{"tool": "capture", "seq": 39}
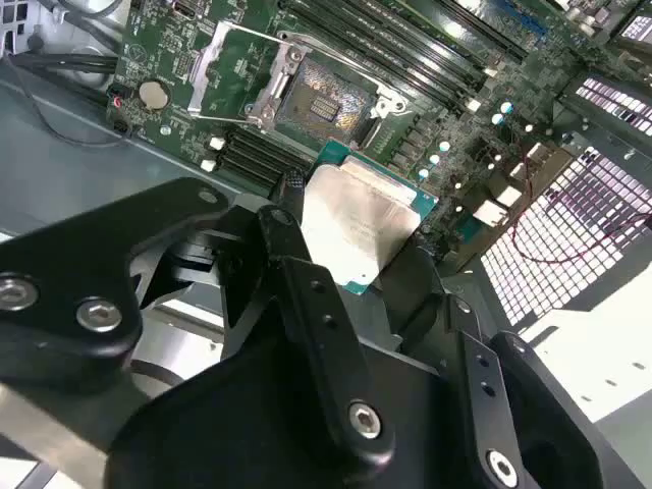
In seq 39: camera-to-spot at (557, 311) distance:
23 cm.
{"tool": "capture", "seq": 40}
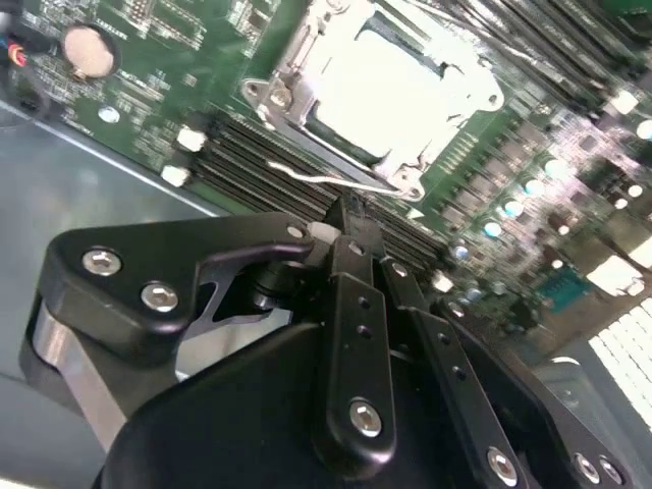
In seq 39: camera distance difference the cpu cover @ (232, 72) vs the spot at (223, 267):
18 cm.
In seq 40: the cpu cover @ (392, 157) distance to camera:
19 cm.
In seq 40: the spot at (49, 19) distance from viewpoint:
17 cm.
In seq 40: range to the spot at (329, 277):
10 cm.
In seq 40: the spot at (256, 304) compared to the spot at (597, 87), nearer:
The spot at (256, 304).
